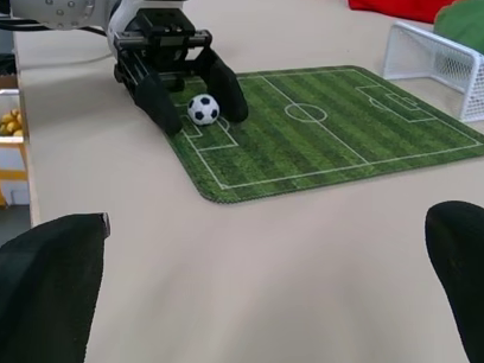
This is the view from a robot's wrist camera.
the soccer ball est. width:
22 mm
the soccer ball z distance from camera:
338 mm
